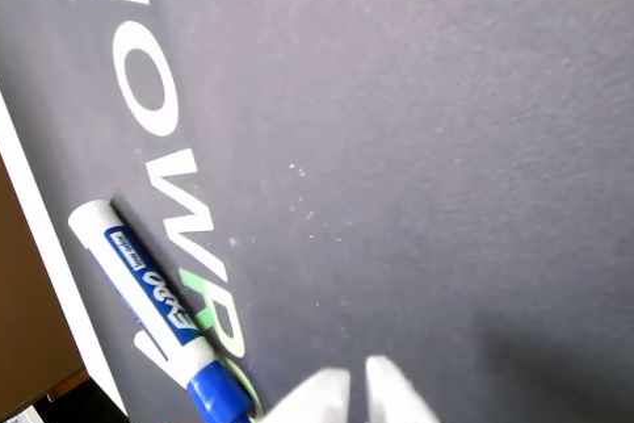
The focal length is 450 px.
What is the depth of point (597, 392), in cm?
8.0
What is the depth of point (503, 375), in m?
0.093
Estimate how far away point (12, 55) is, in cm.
24.4
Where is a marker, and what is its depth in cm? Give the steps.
Location: (219, 398)
Opposite edges: (147, 330), (181, 306)
Size in the image = sqrt((181 - 147)^2 + (330 - 306)^2) = 42 px
True size ≈ 1.7 cm
Depth = focal length * true size / size in the image = 450 * 1.7 / 42 = 18.2 cm
